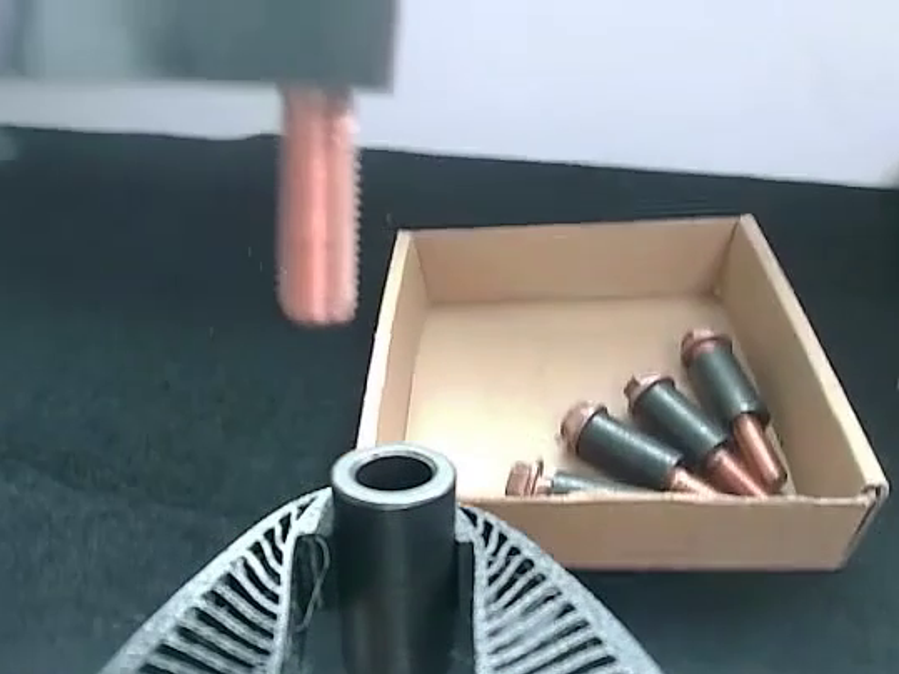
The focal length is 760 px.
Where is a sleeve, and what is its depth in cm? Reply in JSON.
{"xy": [391, 584], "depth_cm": 11.5}
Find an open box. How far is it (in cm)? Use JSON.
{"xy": [621, 531], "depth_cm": 24.8}
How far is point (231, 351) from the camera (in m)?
0.368
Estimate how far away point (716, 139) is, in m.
0.424
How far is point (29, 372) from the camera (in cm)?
36.8
